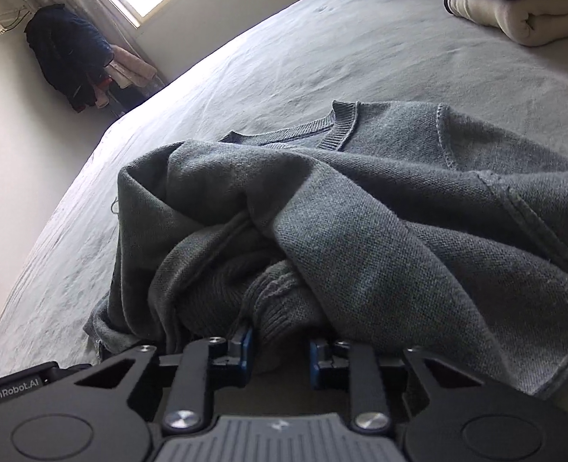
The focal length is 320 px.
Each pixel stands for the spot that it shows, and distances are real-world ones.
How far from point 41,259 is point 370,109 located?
0.97 m

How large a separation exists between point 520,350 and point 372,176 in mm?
114

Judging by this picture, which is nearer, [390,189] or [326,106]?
[390,189]

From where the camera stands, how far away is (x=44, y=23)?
1.52m

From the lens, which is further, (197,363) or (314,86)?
(314,86)

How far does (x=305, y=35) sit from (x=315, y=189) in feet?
1.99

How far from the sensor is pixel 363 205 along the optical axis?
0.369ft

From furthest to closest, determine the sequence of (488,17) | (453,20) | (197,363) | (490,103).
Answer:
(453,20)
(488,17)
(490,103)
(197,363)

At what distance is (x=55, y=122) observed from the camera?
72.70 inches

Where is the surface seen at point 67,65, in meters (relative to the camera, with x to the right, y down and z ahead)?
(-1.547, -1.230, 1.723)

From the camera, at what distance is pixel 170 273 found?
0.427ft

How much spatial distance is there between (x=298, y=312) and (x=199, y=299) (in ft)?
0.14

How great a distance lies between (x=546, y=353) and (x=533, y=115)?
0.16 m

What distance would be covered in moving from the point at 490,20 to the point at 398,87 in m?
0.14

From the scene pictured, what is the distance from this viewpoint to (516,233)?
0.11m

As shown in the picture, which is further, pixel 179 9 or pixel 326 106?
pixel 179 9

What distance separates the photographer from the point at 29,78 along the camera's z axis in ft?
5.44

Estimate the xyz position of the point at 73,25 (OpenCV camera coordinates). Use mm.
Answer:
(-1494, -1508, 1602)

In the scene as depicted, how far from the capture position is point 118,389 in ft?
0.20

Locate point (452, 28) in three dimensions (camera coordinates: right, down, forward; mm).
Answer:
(201, -245, 292)

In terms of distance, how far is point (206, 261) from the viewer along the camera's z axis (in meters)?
0.13

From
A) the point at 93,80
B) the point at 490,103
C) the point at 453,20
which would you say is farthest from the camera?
the point at 93,80

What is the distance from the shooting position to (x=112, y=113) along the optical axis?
233.0cm
